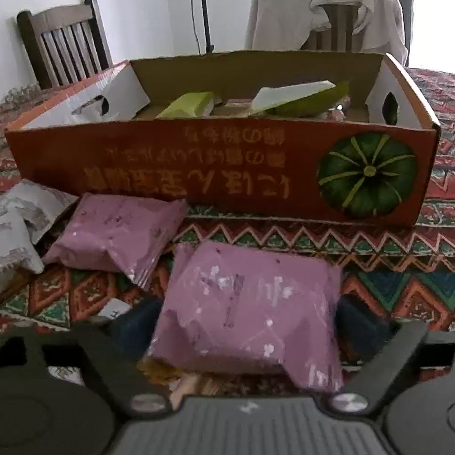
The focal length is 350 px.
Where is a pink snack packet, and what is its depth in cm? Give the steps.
Pixel: (240, 309)
Opposite edges: (164, 300), (334, 327)
Size in the image = √((334 - 164)² + (327 - 300)²) = 172 px
Real size ≈ 6.5 cm
Depth = focal length × real size / size in the image = 350 × 6.5 / 172 = 13.2 cm
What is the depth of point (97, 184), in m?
0.244
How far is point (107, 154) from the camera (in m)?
0.222
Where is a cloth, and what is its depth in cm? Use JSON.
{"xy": [286, 9], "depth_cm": 99.1}
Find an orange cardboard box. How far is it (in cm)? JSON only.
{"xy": [358, 169], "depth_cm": 18.9}
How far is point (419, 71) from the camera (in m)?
0.547
